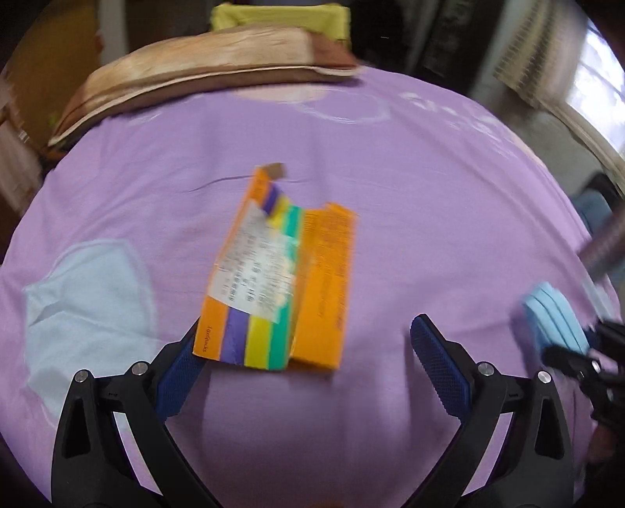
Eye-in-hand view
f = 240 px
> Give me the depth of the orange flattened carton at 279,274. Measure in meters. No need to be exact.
0.12
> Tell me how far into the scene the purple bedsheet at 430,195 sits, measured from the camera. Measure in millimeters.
195
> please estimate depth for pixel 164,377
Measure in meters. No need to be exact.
0.06
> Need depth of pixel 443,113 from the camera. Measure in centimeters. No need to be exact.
35
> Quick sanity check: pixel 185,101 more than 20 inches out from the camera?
no
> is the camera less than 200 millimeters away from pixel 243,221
yes
